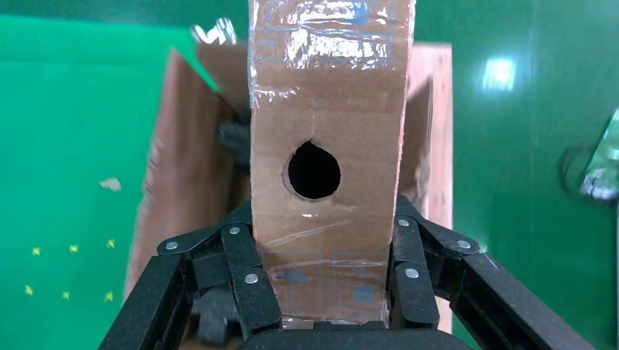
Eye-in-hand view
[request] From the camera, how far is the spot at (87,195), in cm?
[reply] 52.4 centimeters
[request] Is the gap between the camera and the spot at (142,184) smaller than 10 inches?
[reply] No
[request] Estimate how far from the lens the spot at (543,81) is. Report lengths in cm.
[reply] 52.4 centimeters
